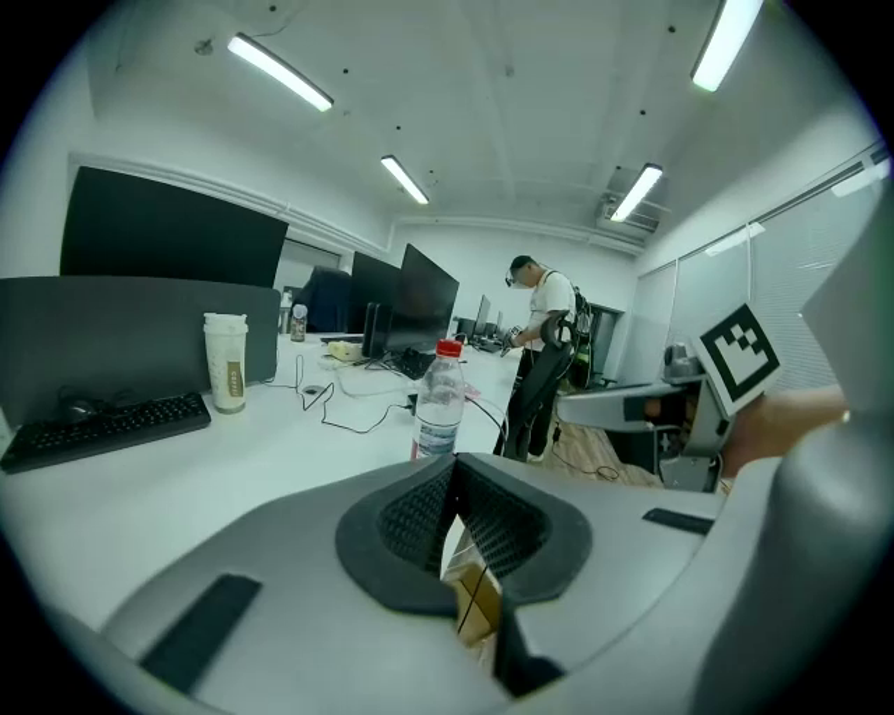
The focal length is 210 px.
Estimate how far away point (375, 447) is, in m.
0.366
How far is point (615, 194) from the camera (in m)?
2.135
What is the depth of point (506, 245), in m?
3.510
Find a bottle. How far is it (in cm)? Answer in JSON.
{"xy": [436, 407], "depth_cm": 25.7}
